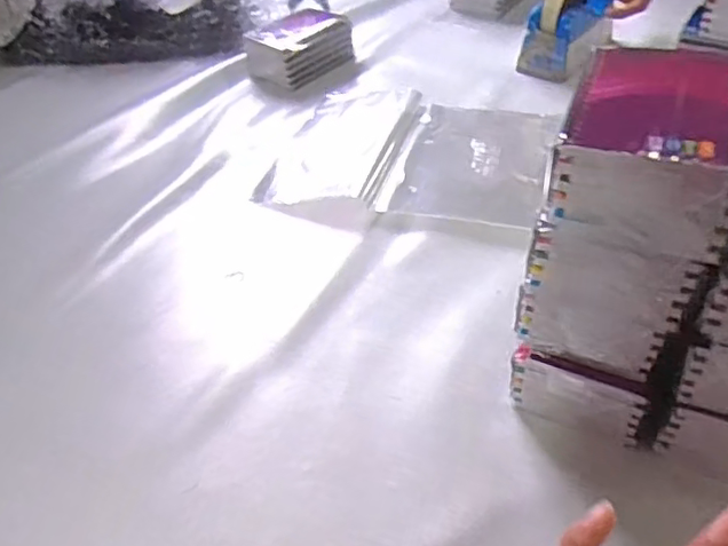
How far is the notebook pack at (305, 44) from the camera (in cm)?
92.7
